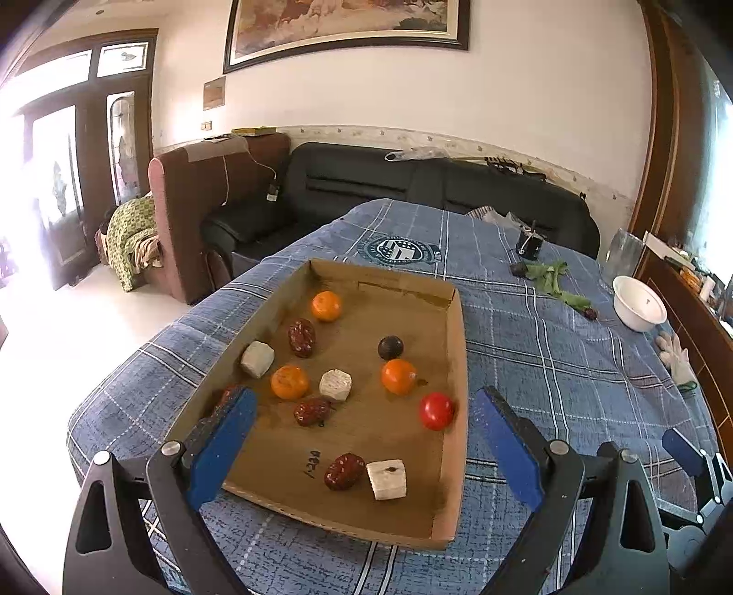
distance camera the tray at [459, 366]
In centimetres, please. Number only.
25.3

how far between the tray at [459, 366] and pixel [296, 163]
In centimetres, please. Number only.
171.8

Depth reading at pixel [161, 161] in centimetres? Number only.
95.7

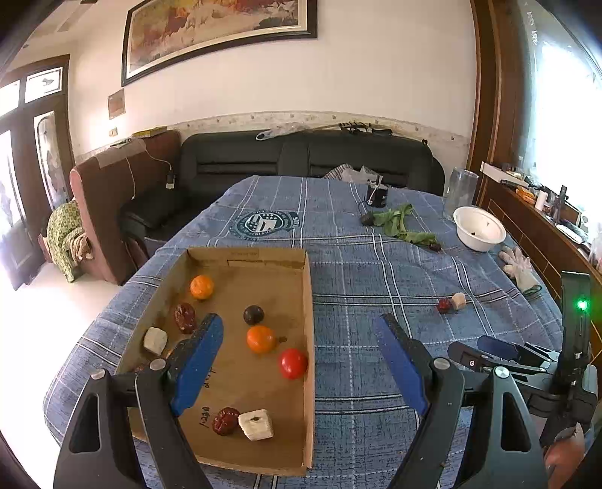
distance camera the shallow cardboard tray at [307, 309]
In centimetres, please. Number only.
28.1

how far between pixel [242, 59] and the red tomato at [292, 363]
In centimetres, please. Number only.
190.8

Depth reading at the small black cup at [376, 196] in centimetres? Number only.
58.3

